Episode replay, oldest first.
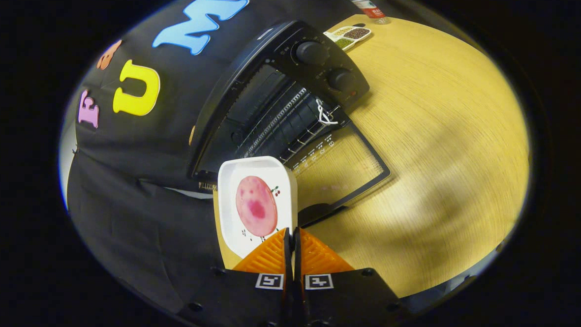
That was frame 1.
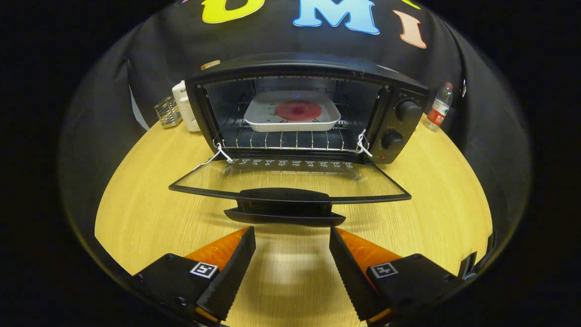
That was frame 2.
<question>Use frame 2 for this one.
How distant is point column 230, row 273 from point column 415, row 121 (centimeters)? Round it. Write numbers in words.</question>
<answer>twenty-seven centimetres</answer>
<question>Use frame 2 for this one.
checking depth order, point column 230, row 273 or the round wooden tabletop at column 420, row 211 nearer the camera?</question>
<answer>point column 230, row 273</answer>
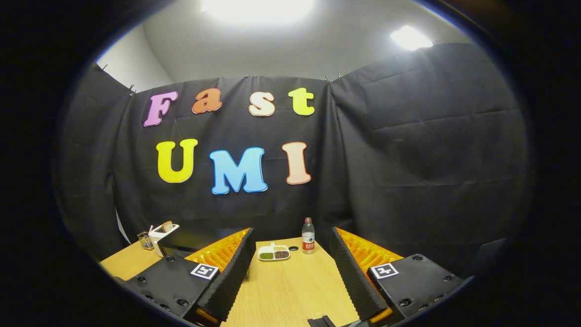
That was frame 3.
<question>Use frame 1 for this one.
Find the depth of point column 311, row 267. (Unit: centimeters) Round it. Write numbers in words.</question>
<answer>eight centimetres</answer>
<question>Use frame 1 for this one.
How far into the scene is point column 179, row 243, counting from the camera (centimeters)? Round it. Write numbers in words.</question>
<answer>fifty-nine centimetres</answer>
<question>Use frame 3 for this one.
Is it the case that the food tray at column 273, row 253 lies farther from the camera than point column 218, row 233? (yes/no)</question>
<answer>no</answer>
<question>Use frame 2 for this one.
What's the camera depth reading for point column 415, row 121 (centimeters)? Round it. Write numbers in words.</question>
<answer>sixteen centimetres</answer>
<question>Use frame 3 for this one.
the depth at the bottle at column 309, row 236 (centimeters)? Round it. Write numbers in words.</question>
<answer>sixty-seven centimetres</answer>
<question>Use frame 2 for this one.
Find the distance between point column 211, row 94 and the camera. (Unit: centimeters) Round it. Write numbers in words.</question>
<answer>eighteen centimetres</answer>
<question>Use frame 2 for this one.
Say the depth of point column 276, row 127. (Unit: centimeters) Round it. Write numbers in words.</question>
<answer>twenty-two centimetres</answer>
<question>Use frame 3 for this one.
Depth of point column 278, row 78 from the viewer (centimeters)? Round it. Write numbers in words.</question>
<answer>one hundred twenty-four centimetres</answer>
